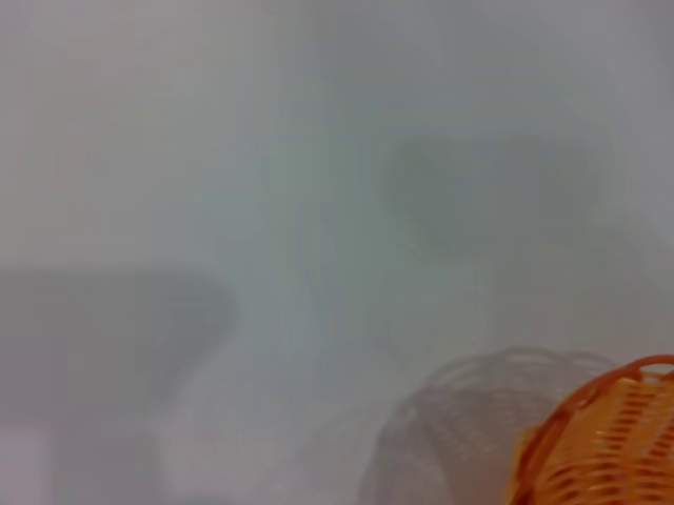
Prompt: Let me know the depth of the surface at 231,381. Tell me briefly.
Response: The surface at 231,381 sits about 227 mm away.

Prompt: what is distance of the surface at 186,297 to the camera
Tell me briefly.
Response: Maybe 233 mm.

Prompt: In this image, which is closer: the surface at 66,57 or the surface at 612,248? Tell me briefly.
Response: Pretty sure it's the surface at 66,57.

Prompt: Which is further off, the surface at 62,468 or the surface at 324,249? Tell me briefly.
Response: The surface at 324,249 is farther.

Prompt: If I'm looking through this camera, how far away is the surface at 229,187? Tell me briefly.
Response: About 252 mm from the camera.

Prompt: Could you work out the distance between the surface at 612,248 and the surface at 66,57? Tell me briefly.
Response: I'd say 246 mm.

